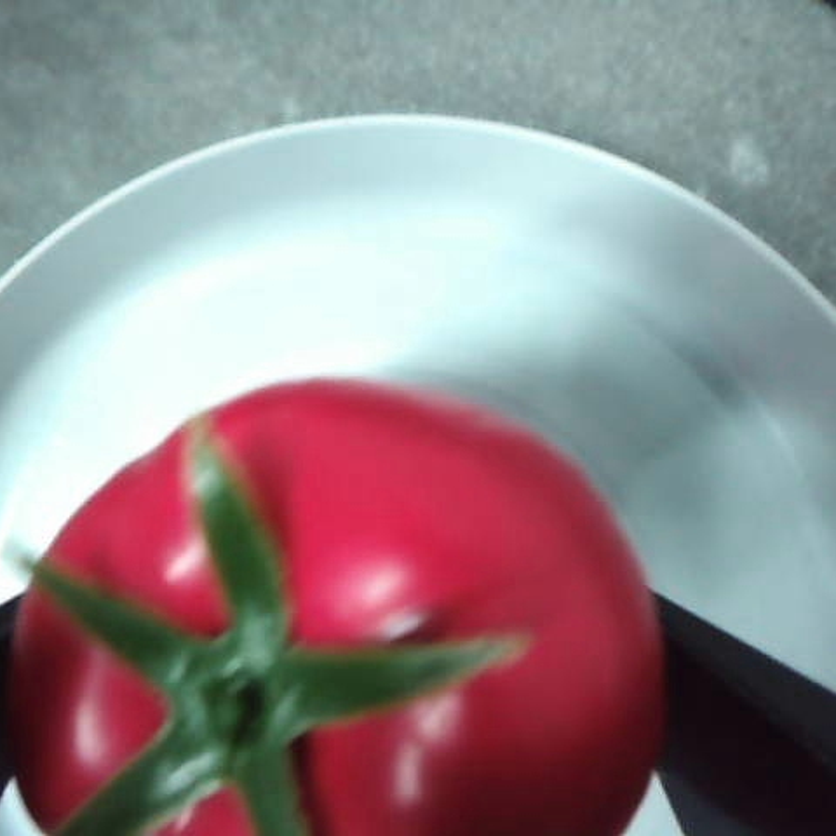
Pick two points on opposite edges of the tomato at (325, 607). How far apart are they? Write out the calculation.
True size ≈ 6.9 cm
Edges: (21, 607), (652, 607)
Size in pixels = 652 - 21 = 631 px
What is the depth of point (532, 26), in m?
0.156
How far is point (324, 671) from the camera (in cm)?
7.1
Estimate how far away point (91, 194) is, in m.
0.161
